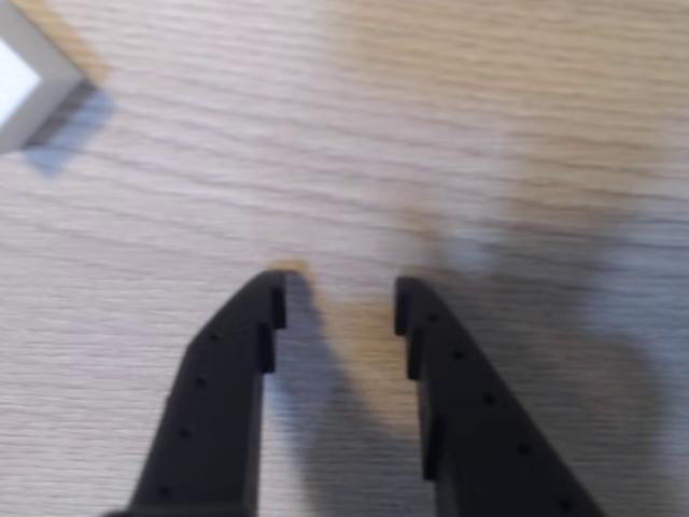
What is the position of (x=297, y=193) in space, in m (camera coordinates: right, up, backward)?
(-0.012, 0.018, -0.098)

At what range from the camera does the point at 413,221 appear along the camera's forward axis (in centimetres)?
10.1

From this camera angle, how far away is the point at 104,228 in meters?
0.099

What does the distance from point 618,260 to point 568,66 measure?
5.3 cm

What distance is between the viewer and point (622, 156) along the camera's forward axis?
9.7cm

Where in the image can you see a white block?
(27,87)

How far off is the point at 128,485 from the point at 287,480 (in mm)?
50

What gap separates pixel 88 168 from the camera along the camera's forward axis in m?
0.095

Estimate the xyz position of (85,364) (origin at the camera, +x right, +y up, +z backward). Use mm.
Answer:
(-73, -29, -107)

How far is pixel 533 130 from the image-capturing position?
95mm

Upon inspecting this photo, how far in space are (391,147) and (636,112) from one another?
63mm

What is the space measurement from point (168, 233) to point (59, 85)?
4.1 cm

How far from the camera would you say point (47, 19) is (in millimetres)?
88

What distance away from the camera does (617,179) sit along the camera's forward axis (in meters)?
0.099

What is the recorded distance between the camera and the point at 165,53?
9.0cm
